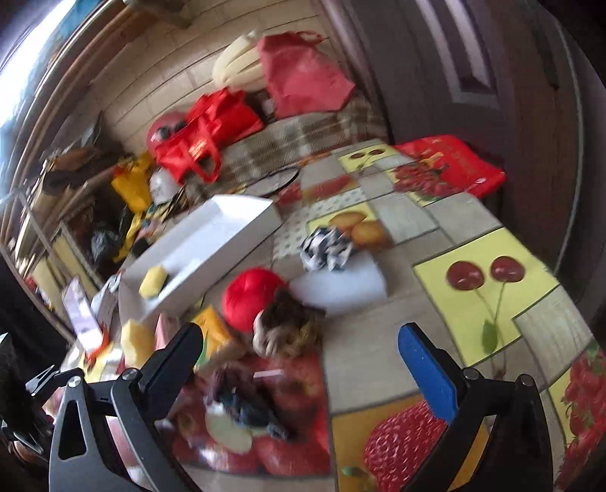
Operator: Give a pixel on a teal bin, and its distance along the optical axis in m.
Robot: No teal bin in view, so I can't say.
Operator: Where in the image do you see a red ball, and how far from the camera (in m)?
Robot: (252, 299), 0.191 m
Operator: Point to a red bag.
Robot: (197, 136)
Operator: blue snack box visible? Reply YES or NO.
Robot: NO
